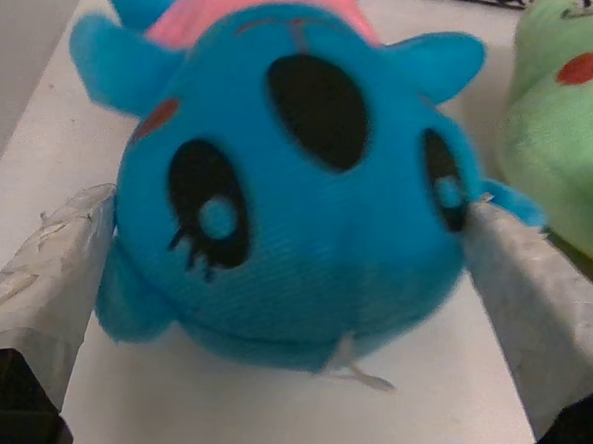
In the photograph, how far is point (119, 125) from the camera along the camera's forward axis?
25.4cm

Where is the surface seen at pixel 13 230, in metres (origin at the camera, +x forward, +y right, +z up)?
(0.212, -0.138, -0.004)

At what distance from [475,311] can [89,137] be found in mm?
212

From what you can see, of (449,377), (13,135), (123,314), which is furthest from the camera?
(13,135)

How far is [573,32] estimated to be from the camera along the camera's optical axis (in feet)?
0.681

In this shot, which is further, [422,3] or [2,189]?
[422,3]

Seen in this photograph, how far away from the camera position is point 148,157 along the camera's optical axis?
0.120 meters

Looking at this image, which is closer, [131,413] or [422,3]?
[131,413]

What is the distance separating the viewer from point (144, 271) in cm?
12.1

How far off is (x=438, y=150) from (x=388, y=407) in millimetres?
92

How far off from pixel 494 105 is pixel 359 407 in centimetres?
21.2

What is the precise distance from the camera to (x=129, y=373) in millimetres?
154

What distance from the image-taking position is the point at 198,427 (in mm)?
150

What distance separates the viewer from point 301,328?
128 mm

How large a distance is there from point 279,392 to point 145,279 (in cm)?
6.8

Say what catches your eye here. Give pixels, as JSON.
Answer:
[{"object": "blue plush toy", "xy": [290, 197]}]

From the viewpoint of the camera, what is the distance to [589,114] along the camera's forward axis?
0.625ft

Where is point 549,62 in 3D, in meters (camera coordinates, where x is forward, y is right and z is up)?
(0.210, 0.108, 0.068)
